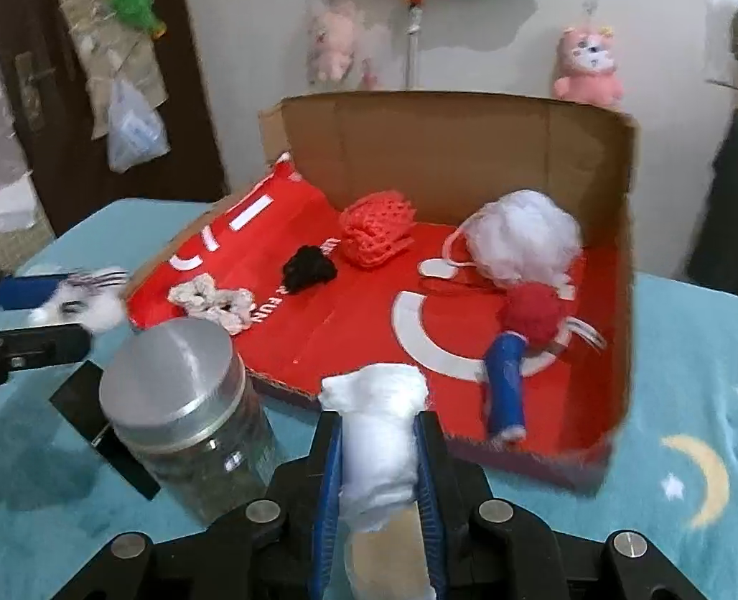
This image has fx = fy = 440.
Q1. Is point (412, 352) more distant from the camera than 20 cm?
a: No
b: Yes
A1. b

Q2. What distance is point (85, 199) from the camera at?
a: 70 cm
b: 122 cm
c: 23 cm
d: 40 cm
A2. b

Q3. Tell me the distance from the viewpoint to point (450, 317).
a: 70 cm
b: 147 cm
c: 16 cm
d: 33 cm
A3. d

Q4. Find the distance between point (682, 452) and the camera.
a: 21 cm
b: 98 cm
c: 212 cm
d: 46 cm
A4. a

